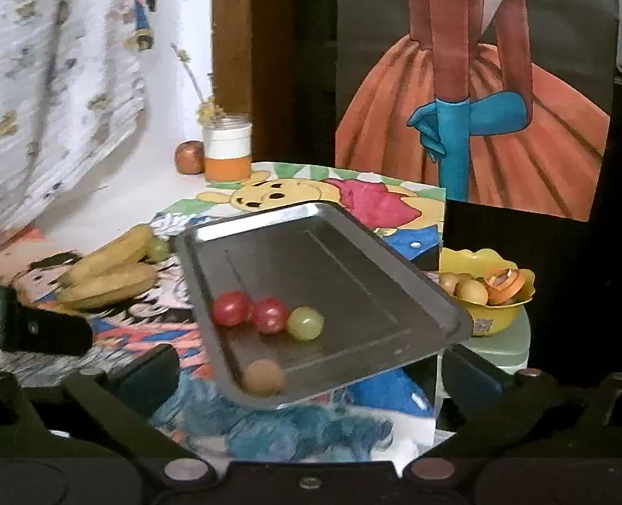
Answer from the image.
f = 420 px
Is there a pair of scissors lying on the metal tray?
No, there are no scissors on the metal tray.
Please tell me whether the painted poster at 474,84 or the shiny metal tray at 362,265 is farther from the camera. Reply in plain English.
Of the painted poster at 474,84 and the shiny metal tray at 362,265, the more distant from the viewpoint is the painted poster.
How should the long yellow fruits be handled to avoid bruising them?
Gently, without squeezing.
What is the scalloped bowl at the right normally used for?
It is normally used for holding food or other small items.
